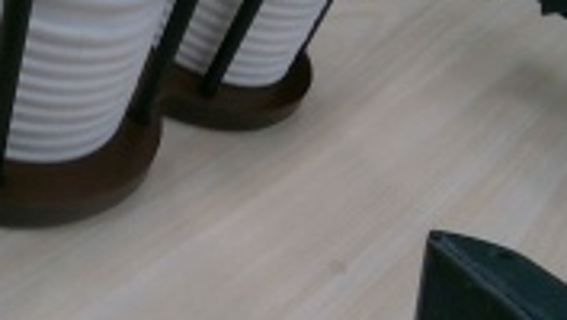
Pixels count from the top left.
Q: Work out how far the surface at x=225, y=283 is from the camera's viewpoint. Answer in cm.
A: Around 21.6 centimetres
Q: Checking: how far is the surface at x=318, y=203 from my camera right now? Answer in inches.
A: Around 10.6 inches
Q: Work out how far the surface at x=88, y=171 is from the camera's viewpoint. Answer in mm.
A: Around 208 millimetres
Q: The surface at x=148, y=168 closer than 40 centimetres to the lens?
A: Yes
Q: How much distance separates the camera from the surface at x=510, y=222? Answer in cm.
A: Around 32.5 centimetres
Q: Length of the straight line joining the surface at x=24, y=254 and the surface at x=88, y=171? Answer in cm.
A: Around 3.5 centimetres
